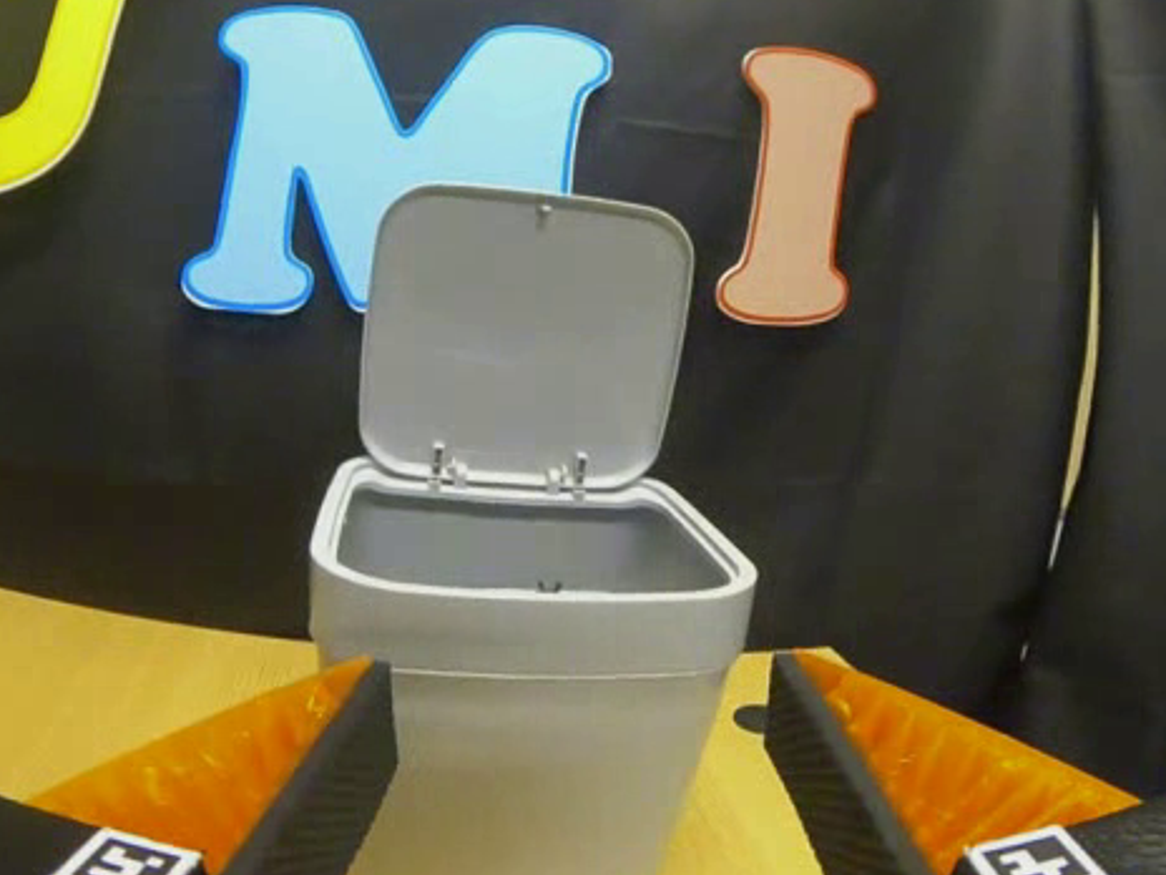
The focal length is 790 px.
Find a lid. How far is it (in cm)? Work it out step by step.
Pixel: (526, 313)
Opposite edges: (367, 320), (676, 357)
Span in pixels = sqrt((676 - 367)^2 + (357 - 320)^2) = 311 px
Physical span ≈ 18.9 cm
Distance from the camera = focal length * physical span / span in pixels = 790 * 18.9 / 311 = 48.0 cm
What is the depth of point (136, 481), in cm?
62.6
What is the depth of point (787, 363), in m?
0.78
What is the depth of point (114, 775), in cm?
8.4
